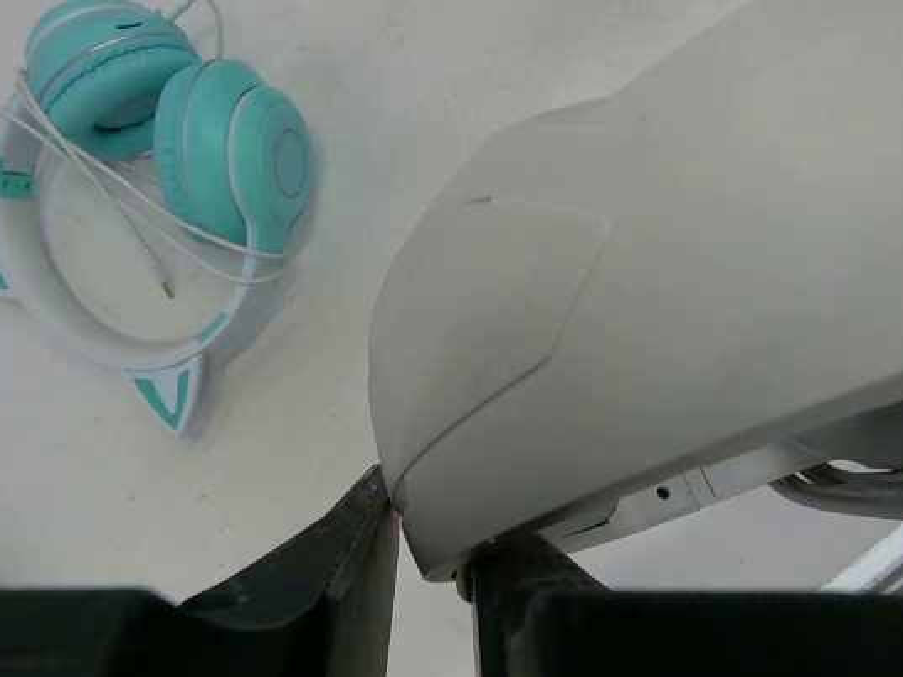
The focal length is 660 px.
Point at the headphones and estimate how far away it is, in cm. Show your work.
Location: (121, 84)
Edge pixels: (8, 104), (275, 277)
Apparent size = √((275 - 8)² + (277 - 104)²) = 318 px
True size ≈ 16.2 cm
Distance = focal length · true size / apparent size = 660 · 16.2 / 318 = 33.6 cm
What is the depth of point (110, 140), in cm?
35.1
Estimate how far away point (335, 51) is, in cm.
36.5
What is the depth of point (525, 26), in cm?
35.0
